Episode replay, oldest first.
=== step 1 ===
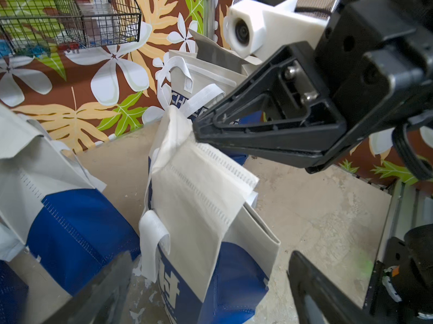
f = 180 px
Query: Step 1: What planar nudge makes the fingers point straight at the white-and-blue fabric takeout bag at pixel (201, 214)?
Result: 0.6 centimeters to the left, 1.5 centimeters up.
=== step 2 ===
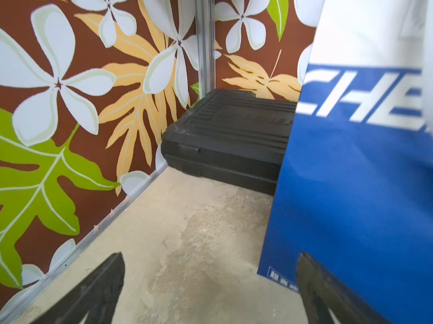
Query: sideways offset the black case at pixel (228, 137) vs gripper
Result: 2.9 centimeters to the right.
